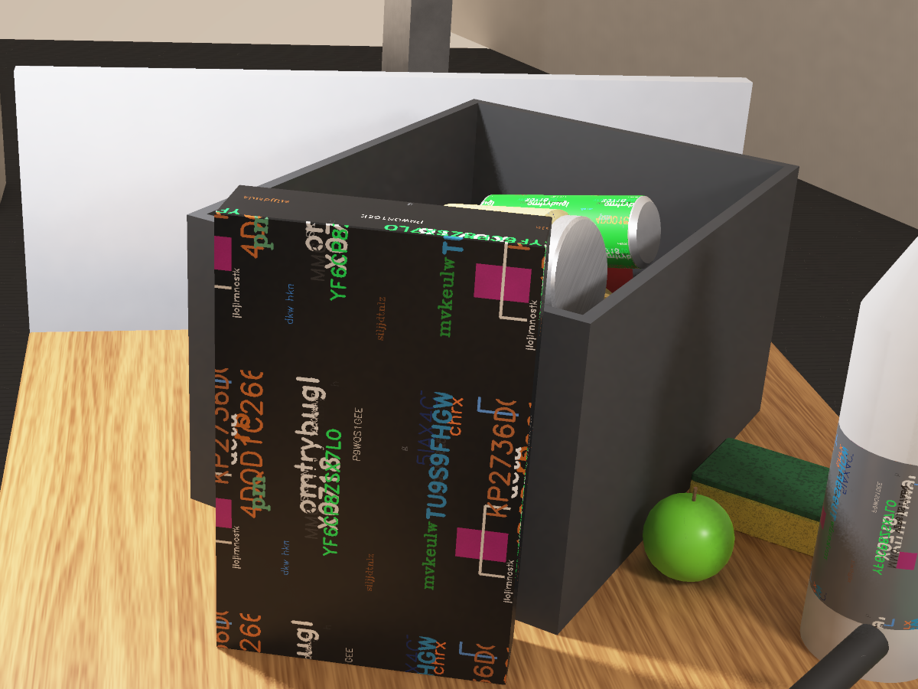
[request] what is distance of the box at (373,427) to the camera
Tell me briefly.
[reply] From the viewpoint of this photo, the box at (373,427) is 85.1 cm away.
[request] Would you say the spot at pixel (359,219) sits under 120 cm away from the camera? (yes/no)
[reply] yes
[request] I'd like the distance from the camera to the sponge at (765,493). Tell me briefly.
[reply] The sponge at (765,493) lies at roughly 107.8 cm from the camera.
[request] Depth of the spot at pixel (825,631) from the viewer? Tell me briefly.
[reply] The estimated depth of the spot at pixel (825,631) from the camera is 94.6 cm.
